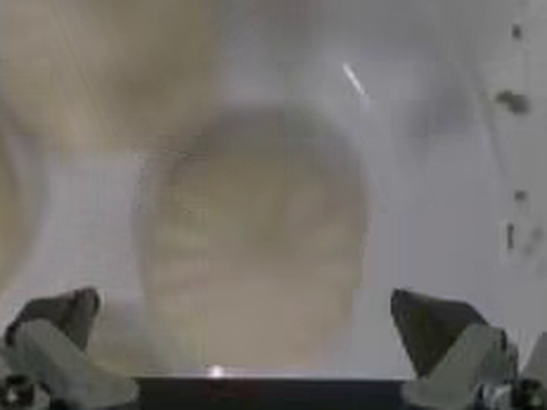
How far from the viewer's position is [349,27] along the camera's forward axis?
287mm

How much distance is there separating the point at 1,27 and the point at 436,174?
6.66 inches

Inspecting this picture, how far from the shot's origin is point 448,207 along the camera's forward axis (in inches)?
11.92

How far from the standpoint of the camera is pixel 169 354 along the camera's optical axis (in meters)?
0.28

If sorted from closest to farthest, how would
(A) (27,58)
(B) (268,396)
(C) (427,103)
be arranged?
1. (B) (268,396)
2. (A) (27,58)
3. (C) (427,103)

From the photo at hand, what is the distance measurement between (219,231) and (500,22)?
0.14 m

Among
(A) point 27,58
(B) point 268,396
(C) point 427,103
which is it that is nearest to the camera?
(B) point 268,396

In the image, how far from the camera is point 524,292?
1.047 feet

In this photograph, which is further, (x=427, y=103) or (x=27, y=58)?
(x=427, y=103)

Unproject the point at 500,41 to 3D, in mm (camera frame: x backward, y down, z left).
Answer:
(-312, -66, -90)

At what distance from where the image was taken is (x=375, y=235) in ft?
0.98

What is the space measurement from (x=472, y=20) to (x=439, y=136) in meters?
0.05

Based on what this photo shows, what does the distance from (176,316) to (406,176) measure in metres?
0.10

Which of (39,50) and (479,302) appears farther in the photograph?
(479,302)

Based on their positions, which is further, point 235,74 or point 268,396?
point 235,74

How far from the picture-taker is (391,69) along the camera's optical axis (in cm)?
29.2

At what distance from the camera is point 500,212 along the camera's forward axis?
1.004 ft

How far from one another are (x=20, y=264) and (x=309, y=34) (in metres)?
0.13

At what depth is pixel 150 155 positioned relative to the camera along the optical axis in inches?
10.95

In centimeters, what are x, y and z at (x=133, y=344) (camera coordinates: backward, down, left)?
(-28.2, 5.0, 5.1)

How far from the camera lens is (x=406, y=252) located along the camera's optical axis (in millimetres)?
303

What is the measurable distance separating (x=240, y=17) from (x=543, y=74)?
0.13 m

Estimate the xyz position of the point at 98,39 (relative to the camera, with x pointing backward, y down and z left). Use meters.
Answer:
(-0.268, -0.059, 0.063)
